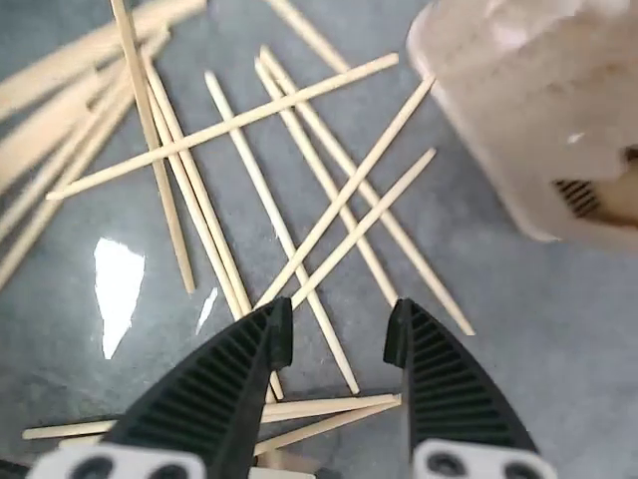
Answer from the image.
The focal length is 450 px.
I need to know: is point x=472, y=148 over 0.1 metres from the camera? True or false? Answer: True
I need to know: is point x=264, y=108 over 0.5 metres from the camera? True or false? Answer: False
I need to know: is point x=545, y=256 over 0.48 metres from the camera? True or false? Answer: False
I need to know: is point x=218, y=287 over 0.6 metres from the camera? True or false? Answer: False
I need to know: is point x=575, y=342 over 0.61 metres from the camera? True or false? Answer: False
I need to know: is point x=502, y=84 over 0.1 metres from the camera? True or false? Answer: True
